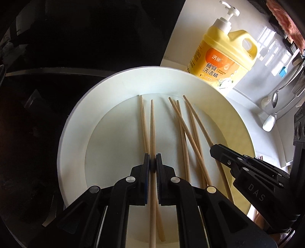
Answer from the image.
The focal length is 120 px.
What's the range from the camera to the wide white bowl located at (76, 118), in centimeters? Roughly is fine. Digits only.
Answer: 11
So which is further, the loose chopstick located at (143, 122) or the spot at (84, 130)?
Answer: loose chopstick located at (143, 122)
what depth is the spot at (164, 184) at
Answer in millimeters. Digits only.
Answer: 74
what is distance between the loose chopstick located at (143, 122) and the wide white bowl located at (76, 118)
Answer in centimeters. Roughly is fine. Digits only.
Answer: 10
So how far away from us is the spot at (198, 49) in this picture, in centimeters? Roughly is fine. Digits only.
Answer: 20
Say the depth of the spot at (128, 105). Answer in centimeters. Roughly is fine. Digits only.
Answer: 19
